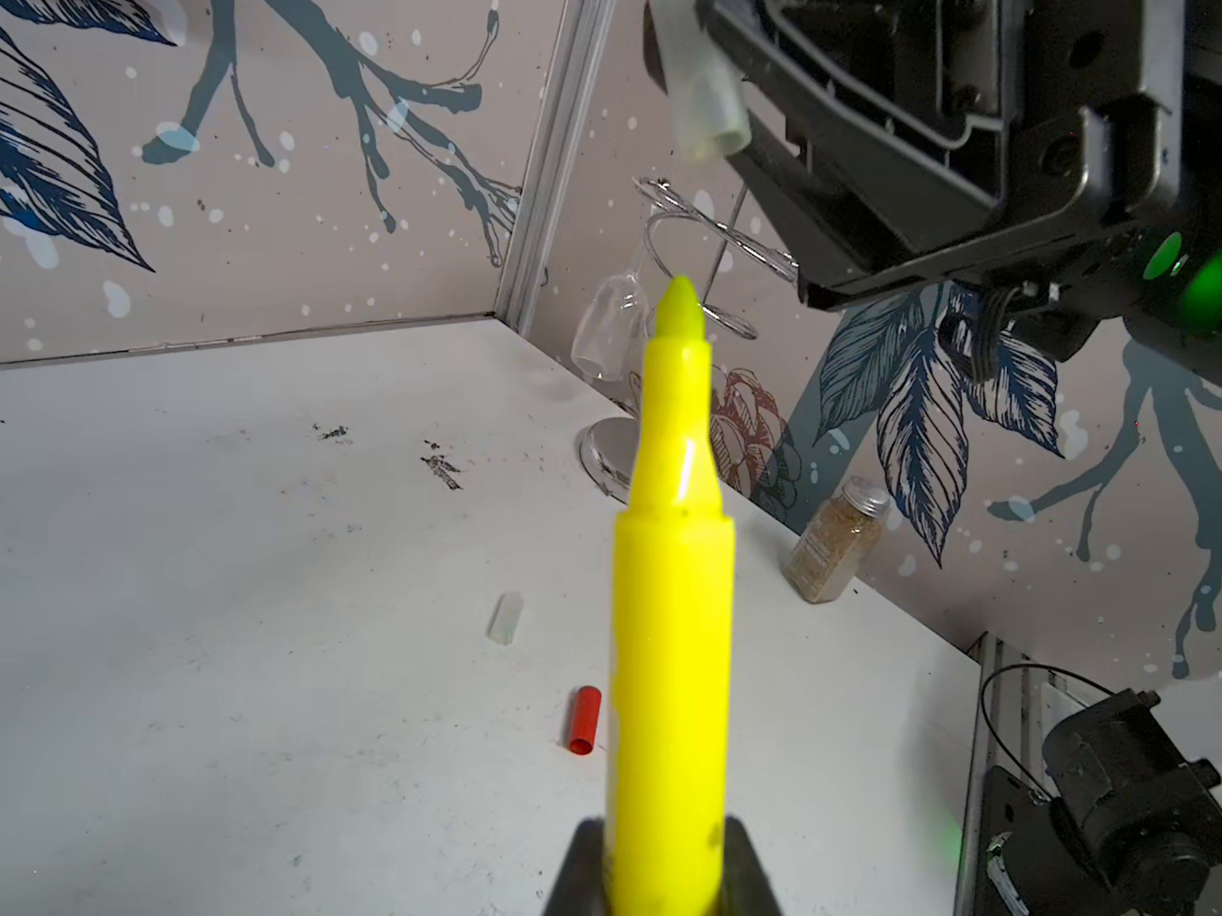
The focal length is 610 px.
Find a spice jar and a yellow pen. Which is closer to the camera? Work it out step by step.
Spice jar: at (844, 529), depth ≈ 56.2 cm
Yellow pen: at (674, 529), depth ≈ 6.5 cm
Compare the depths: 6.5 < 56.2
Closer to the camera: yellow pen
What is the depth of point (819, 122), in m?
0.13
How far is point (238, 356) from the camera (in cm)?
54.5
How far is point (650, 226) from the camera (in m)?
0.74
